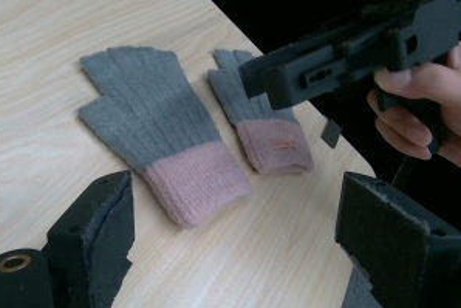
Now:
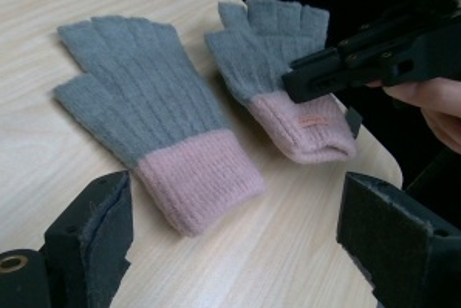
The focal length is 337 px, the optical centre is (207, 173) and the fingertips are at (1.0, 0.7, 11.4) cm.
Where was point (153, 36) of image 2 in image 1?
[158, 62]
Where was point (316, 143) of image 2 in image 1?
[284, 162]
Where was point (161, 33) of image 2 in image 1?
[164, 59]
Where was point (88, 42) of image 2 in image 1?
[105, 69]
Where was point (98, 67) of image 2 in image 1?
[113, 90]
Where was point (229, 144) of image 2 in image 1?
[221, 154]
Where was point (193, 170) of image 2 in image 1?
[191, 175]
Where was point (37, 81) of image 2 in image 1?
[65, 102]
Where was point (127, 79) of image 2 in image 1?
[137, 100]
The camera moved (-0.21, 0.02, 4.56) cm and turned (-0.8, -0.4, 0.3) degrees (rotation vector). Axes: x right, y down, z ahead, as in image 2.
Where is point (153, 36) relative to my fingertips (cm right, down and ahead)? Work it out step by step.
Same point in image 1: (158, 62)
Lens distortion: small
Without the rotation = (158, 62) rotated by (0.8, 0.4, -0.3) degrees = (160, 57)
Disparity in y = 57 - 36 = 21 px
Pixels from centre = 57 - 173 = -116 px
Depth = (focal length * move down - pixels from centre * move ahead) / disparity = (337 * 0.02 - (-116) * 4.56) / 21 = (6.74 - (-528.96)) / 21 = 535.7 / 21 = 25.5 cm
Right of the camera = (x - centre x) * depth / focal length = (153 - 207) * 25.5 / 337 = -4.1 cm
Down from the camera = (y - centre y) * depth / focal length = (36 - 173) * 25.5 / 337 = -10.4 cm
From the fingertips = (right, down, depth) - fingertips = (-4.1, -10.4, 25.5) - (1.0, 0.7, 11.4) = (-5.1, -11.1, 14.1) cm
Is that point where the fingertips would close? no
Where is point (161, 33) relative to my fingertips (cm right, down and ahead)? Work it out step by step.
Same point in image 1: (164, 59)
Lens distortion: small
Without the rotation = (164, 59) rotated by (0.8, 0.4, -0.3) degrees = (166, 54)
Disparity in y = 54 - 33 = 21 px
Pixels from centre = 54 - 173 = -119 px
Depth = (focal length * move down - pixels from centre * move ahead) / disparity = (337 * 0.02 - (-119) * 4.56) / 21 = (6.74 - (-542.64)) / 21 = 549.38 / 21 = 26.2 cm
Right of the camera = (x - centre x) * depth / focal length = (161 - 207) * 26.2 / 337 = -3.6 cm
Down from the camera = (y - centre y) * depth / focal length = (33 - 173) * 26.2 / 337 = -10.9 cm
From the fingertips = (right, down, depth) - fingertips = (-3.6, -10.9, 26.2) - (1.0, 0.7, 11.4) = (-4.6, -11.6, 14.8) cm
Is that point where the fingertips would close? no
